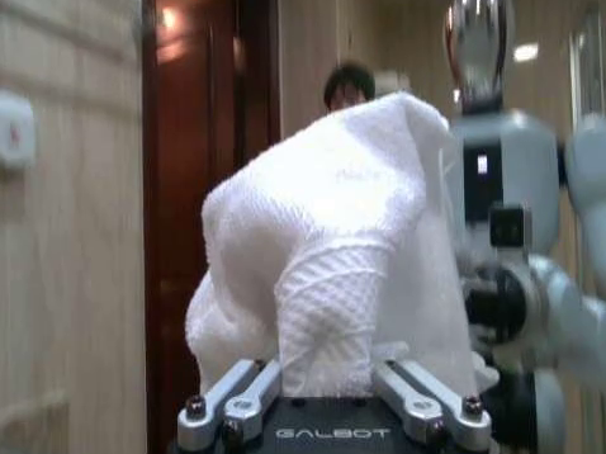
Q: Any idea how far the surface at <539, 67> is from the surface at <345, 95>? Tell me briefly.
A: Between the surface at <539, 67> and the surface at <345, 95>, the distance is 1.59 m.
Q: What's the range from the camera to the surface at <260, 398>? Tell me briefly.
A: The camera is separated from the surface at <260, 398> by 0.14 m.
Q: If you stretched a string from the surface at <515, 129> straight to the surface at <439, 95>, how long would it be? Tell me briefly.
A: From the surface at <515, 129> to the surface at <439, 95> it is 1.90 m.
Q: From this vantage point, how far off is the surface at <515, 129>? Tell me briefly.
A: The distance from the camera to the surface at <515, 129> is 0.86 m.
